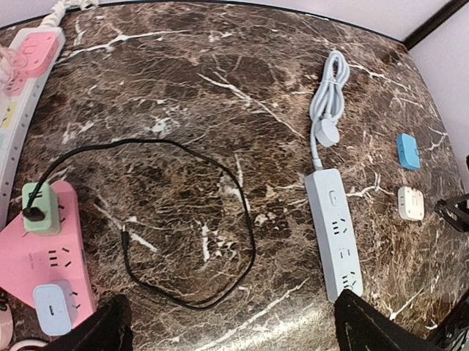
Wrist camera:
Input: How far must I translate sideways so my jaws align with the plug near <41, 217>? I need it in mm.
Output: Left 146 mm
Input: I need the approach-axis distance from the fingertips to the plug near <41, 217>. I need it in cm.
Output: 6.5 cm
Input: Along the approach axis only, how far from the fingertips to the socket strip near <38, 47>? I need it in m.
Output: 0.201 m
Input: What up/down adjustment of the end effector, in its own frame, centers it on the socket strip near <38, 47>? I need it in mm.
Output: Up 144 mm
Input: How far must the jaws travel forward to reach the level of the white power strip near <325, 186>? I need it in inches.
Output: 7.9 in
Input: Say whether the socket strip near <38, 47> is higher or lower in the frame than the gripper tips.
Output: Higher
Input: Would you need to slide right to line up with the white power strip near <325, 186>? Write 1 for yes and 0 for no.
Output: 1
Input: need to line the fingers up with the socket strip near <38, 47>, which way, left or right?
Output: Left
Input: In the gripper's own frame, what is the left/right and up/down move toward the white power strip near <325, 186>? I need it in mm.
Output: Right 115 mm, down 44 mm
